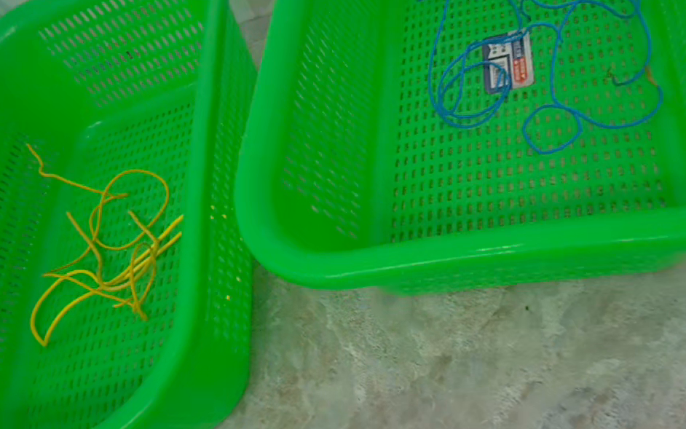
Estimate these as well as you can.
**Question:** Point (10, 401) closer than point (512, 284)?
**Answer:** No

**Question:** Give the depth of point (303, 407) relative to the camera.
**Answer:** 30.0 cm

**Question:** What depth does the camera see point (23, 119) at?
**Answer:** 51.3 cm

